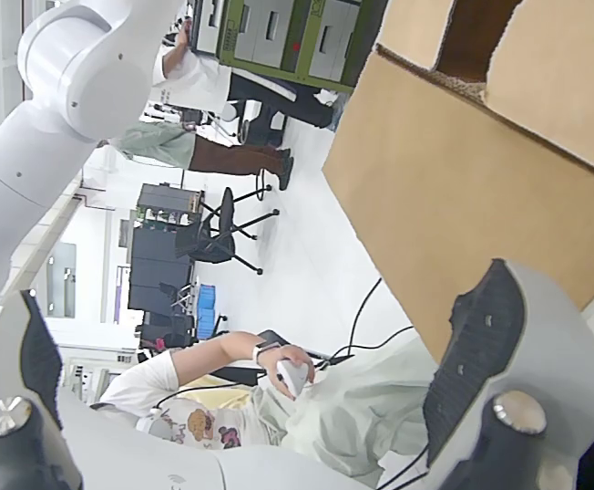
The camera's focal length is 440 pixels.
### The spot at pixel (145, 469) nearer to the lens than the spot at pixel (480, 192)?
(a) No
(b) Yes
(a)

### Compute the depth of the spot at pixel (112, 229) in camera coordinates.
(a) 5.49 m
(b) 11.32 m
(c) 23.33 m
(a)

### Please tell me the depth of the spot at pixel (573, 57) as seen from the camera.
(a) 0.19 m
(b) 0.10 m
(a)

